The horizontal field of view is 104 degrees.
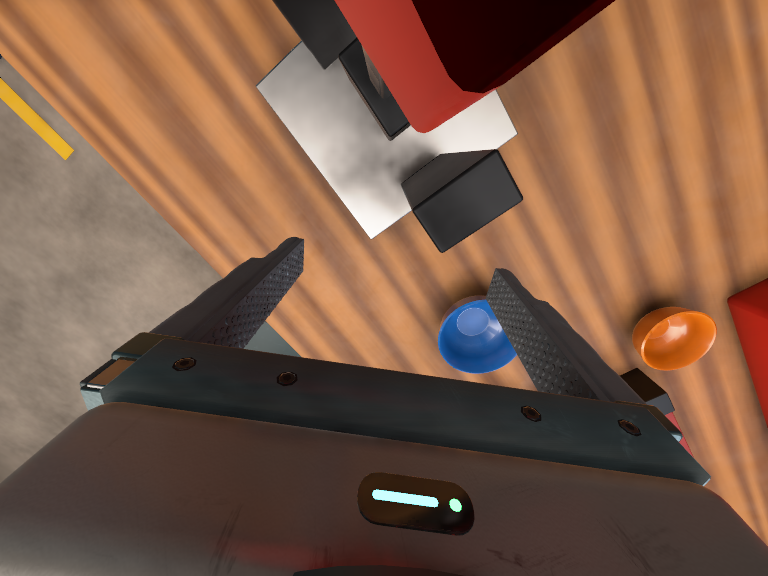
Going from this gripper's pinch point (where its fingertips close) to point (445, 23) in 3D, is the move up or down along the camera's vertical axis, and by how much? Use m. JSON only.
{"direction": "up", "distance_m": 0.021}

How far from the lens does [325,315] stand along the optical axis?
43.1cm

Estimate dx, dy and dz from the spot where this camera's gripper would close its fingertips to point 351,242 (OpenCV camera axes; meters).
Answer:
(-0.051, -0.046, 0.181)

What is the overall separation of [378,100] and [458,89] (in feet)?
0.596

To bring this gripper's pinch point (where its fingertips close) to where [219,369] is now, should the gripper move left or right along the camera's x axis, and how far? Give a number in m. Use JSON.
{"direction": "left", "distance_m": 0.048}

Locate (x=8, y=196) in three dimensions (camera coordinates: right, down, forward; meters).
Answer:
(-1.496, -0.365, 1.205)

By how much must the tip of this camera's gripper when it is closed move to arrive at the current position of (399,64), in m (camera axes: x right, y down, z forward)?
(-0.008, -0.006, -0.182)

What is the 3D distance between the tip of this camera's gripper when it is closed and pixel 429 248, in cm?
19.3

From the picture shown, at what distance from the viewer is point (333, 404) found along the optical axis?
2.61 inches

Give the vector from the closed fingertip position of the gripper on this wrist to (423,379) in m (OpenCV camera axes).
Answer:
(0.001, 0.036, -0.130)

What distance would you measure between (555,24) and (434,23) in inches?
0.60

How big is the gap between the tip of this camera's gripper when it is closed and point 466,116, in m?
0.183

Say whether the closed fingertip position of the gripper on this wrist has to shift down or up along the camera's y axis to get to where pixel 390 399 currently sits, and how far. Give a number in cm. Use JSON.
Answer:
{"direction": "down", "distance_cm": 3.9}

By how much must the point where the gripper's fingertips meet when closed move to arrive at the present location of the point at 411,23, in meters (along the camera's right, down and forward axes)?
(-0.008, -0.002, -0.191)

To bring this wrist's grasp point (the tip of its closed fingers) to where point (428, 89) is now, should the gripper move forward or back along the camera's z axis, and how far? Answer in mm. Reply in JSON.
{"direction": "back", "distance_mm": 186}

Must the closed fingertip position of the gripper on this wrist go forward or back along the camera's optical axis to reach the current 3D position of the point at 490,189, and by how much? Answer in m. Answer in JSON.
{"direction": "back", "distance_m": 0.056}

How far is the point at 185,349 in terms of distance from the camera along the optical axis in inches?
2.96

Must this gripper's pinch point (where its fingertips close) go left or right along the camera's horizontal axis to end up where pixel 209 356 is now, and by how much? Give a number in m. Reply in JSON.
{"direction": "left", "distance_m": 0.052}

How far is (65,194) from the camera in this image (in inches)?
47.19
